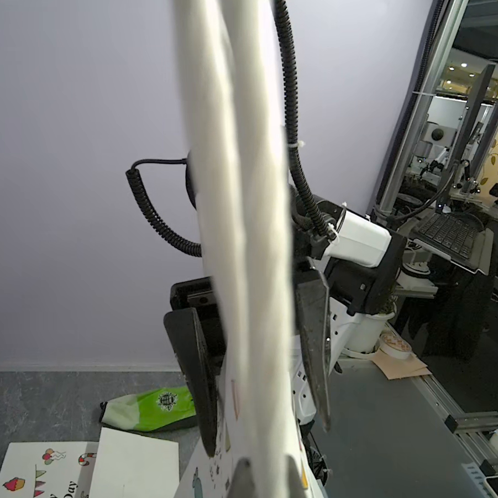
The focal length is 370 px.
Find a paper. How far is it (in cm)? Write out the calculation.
Position in the image: (408, 367)
Edges: (373, 362), (428, 371)
Size in the image = √((428 − 373)² + (371 − 362)²) = 56 px
Physical size ≈ 15.9 cm
Distance = focal length × physical size / size in the image = 370 × 15.9 / 56 = 105.1 cm
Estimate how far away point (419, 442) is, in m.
0.807
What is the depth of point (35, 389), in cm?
71.3
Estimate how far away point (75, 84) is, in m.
0.599
